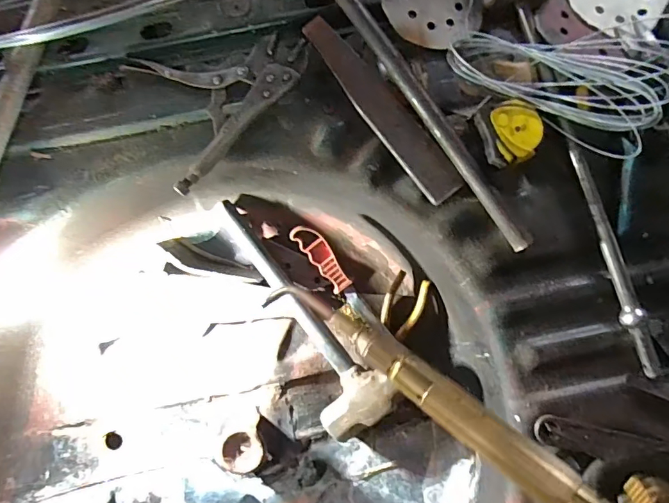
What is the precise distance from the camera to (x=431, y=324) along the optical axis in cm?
62.6

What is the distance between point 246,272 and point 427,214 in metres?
0.255

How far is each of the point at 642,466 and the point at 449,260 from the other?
0.926 feet

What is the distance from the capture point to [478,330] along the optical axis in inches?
21.19

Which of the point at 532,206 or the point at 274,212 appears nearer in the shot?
the point at 532,206

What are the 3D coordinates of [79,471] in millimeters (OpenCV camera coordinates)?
(-341, 294, 627)

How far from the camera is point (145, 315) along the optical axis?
63.7 centimetres

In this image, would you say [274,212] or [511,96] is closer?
[511,96]

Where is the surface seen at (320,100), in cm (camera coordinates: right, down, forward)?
(-1.6, -17.4, 54.0)

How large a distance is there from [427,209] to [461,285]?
3.66 inches

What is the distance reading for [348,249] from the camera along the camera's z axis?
0.650 metres

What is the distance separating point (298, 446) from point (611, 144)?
0.509m

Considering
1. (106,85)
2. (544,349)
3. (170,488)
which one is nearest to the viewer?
(544,349)

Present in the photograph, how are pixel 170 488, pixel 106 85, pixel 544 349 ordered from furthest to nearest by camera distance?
pixel 170 488
pixel 106 85
pixel 544 349

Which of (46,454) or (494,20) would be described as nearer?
(494,20)

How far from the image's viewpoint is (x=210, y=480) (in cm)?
60.1

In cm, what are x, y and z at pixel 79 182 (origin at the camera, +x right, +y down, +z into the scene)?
(-28.6, -7.7, 52.5)

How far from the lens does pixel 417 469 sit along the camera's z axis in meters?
0.603

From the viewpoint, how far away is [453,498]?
23.18 inches

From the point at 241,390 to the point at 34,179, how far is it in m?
0.348

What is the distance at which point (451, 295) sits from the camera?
57.1 centimetres

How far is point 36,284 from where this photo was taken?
0.569 meters

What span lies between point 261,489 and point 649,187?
586 millimetres
